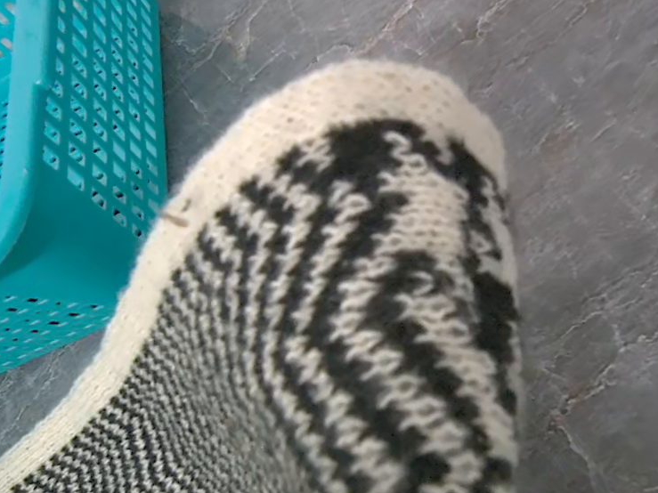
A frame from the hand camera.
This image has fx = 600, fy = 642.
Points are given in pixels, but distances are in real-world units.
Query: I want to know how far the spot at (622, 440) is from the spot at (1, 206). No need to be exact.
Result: Roughly 21 centimetres in a straight line.
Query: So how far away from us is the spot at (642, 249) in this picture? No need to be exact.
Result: The camera is 20 centimetres from the spot at (642, 249).
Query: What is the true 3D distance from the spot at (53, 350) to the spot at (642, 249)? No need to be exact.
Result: About 29 centimetres, straight-line.
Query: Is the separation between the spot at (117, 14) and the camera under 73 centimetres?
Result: Yep.
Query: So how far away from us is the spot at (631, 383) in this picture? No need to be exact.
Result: Depth: 19 centimetres.
